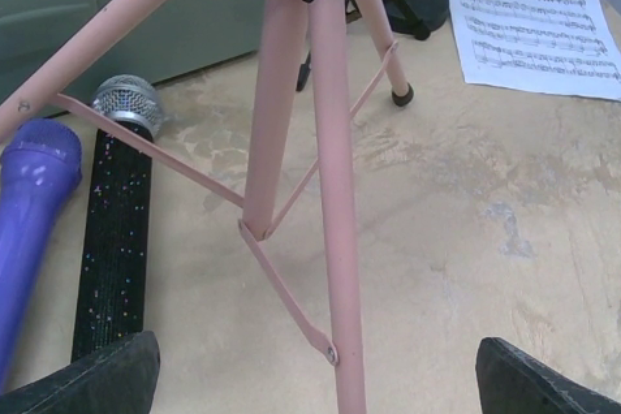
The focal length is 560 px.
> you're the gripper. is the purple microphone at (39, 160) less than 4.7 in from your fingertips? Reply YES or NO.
NO
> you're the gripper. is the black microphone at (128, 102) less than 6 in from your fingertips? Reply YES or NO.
NO
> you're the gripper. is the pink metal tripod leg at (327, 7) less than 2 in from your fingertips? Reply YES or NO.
NO
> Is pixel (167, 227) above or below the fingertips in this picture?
above
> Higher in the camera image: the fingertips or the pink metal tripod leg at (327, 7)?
the pink metal tripod leg at (327, 7)
